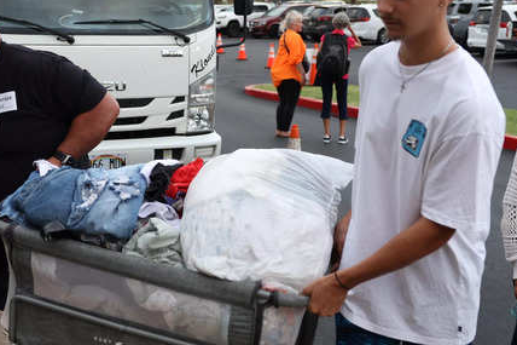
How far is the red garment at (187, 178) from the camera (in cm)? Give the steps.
Opposite edges: (197, 157), (172, 198)
Actual size ≈ 15.2 cm
Size in pixels = sqrt((197 - 172)^2 + (198 - 157)^2) = 48 px
Focal length ≈ 680 px
Depth = focal length * actual size / size in pixels = 680 * 15.2 / 48 = 215.3 cm
